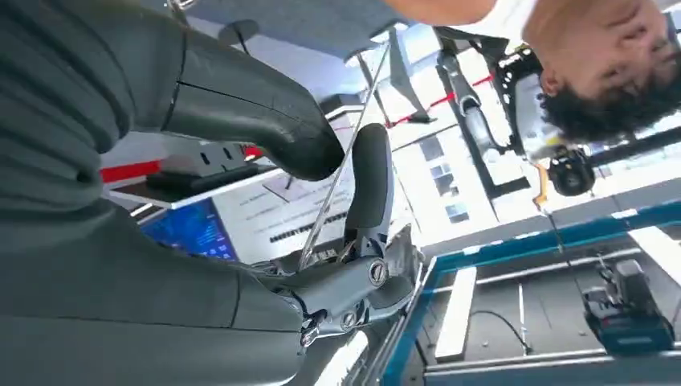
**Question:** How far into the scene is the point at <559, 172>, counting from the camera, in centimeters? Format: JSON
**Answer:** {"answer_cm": 166}

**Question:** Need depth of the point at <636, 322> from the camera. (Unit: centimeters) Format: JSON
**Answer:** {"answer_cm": 156}

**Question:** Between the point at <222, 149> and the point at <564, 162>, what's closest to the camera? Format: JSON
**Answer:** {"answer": "point at <222, 149>"}

